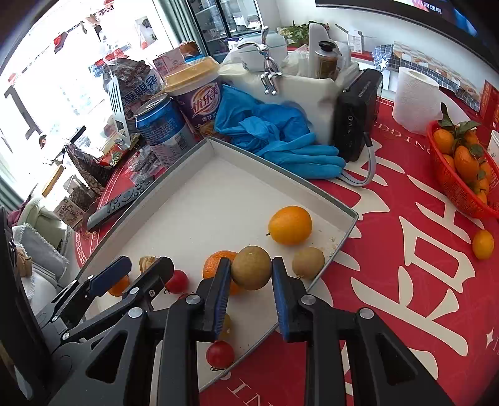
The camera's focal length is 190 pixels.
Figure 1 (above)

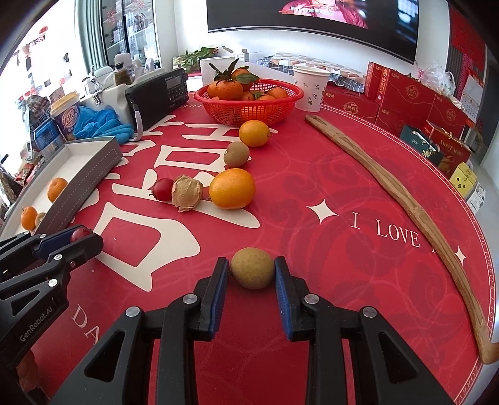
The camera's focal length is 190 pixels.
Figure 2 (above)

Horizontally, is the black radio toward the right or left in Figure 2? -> left
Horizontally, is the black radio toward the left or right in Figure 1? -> right
